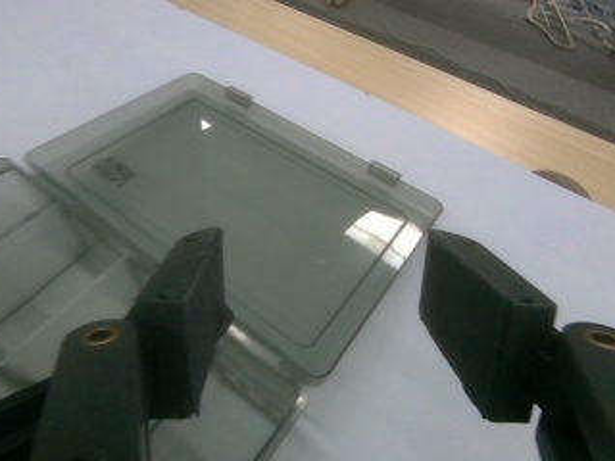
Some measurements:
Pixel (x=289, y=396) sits 19.3 cm from the camera.
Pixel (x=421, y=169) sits 28.3 cm from the camera.
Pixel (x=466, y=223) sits 26.0 cm from the camera.
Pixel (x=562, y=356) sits 6.7 cm from the camera.
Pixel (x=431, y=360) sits 20.9 cm from the camera.
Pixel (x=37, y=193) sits 21.0 cm from the camera.
